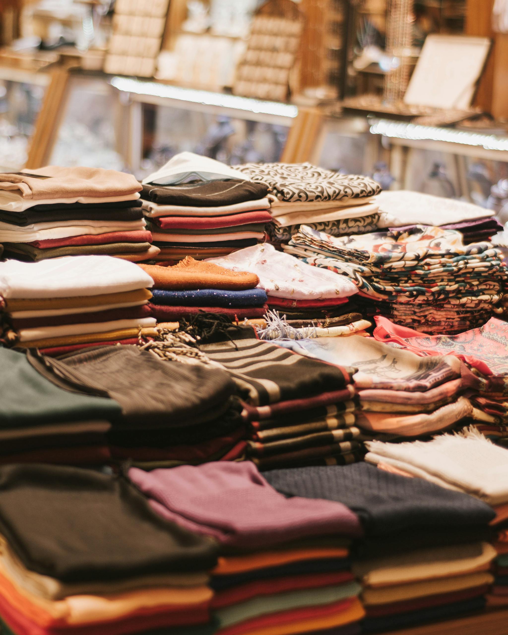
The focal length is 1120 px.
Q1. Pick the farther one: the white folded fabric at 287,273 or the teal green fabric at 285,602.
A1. The farther one is the white folded fabric.

